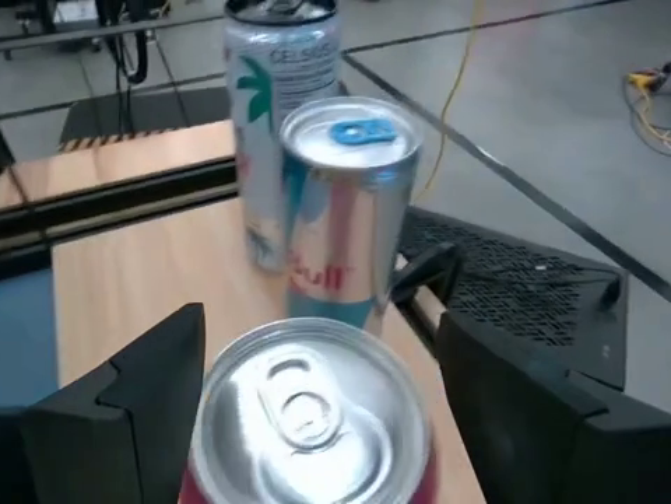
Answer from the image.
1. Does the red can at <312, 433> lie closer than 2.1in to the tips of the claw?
yes
